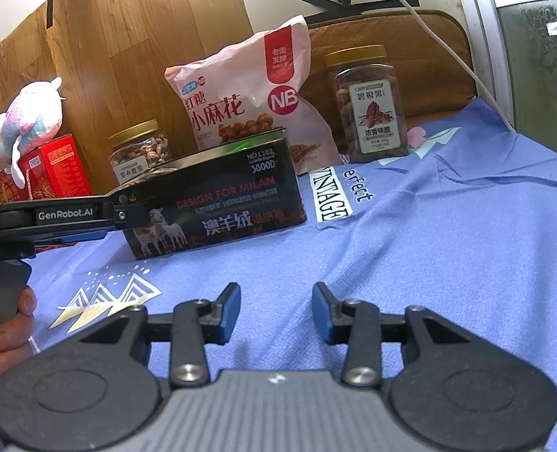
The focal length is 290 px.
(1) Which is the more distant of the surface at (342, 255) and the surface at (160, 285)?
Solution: the surface at (160, 285)
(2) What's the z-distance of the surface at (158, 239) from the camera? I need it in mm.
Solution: It's roughly 296 millimetres from the lens.
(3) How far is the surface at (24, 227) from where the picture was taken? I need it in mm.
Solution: Around 109 millimetres.
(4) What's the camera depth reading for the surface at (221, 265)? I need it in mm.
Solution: Approximately 244 millimetres.
